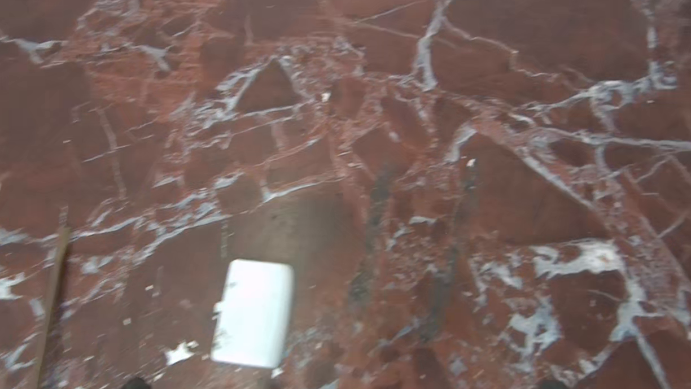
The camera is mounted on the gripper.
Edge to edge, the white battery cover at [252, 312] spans 4 centimeters.
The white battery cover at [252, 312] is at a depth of 20 centimeters.
